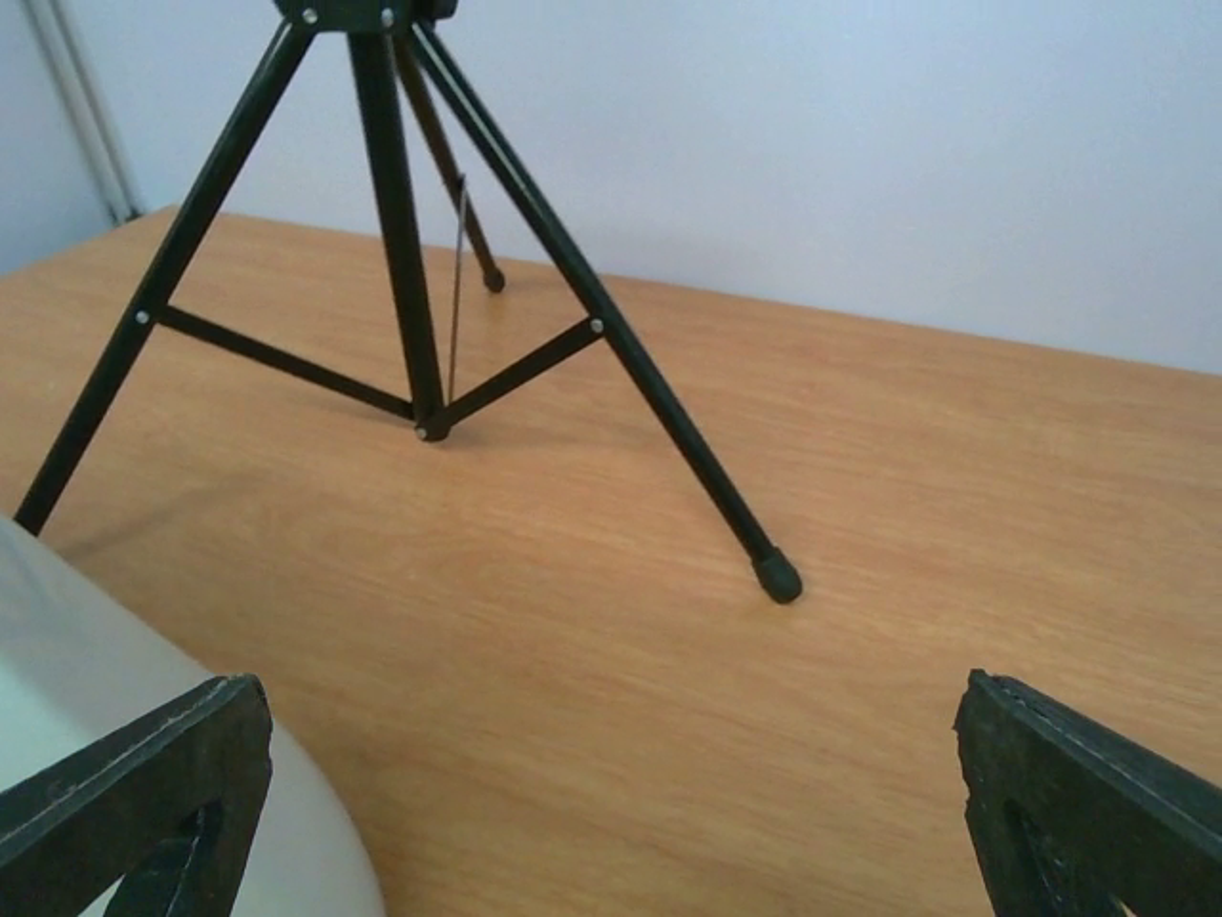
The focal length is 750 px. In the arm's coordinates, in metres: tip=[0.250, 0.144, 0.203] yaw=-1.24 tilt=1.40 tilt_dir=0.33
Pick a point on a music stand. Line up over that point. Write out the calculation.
Music stand: at (411, 230)
Spot straight below the gripper: below the picture
Offset right in the picture ≈ -0.098 m
Offset up in the picture ≈ 0.305 m
Picture right, in the arm's axes = (cos(yaw), sin(yaw)) = (cos(-1.24), sin(-1.24)) = (0.325, -0.946)
Picture up, in the arm's axes = (-sin(yaw), cos(yaw)) = (0.946, 0.325)
Move = offset right * picture right + offset up * picture up = -0.098 * (0.325, -0.946) + 0.305 * (0.946, 0.325) = (0.257, 0.192) m
Goal = tip + move = (0.250, 0.144) + (0.257, 0.192) = (0.507, 0.336) m
Distance to move = sqrt(0.257^2 + 0.192^2) = 0.321 m
Lined up already (within 0.02 m)? 0.321 >= 0.02, so no
